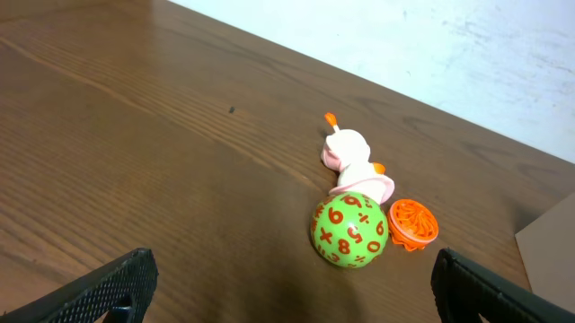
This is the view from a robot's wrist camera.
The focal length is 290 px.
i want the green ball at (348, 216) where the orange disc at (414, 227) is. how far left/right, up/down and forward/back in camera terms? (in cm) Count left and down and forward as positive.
-8, 2, 6
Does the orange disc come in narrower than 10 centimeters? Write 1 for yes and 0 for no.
1
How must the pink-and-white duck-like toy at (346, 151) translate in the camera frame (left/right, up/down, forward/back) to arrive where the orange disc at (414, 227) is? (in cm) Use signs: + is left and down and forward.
-6, 8, -4
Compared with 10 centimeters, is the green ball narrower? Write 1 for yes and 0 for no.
1
